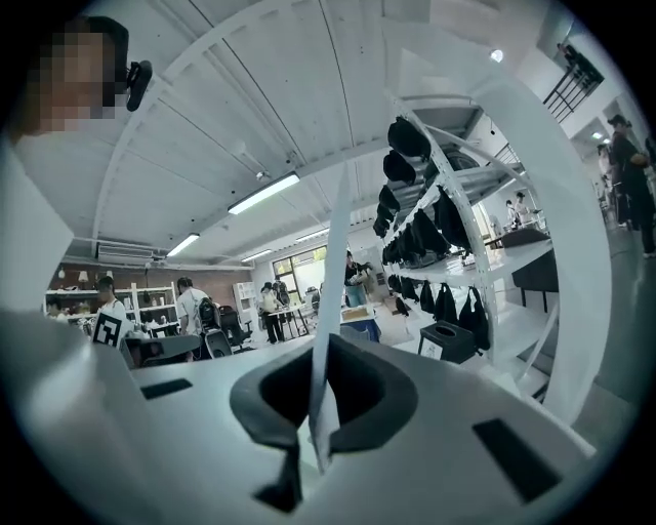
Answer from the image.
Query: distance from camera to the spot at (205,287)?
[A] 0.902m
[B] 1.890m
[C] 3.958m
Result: [C]
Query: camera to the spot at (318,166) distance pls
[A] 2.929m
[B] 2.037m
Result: [B]
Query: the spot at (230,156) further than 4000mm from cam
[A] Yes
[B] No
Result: [B]
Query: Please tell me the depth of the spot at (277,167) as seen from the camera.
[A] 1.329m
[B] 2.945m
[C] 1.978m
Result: [C]
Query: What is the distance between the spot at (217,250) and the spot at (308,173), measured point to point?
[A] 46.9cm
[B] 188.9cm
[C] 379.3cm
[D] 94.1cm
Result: [C]
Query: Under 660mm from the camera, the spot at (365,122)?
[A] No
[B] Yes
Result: [A]
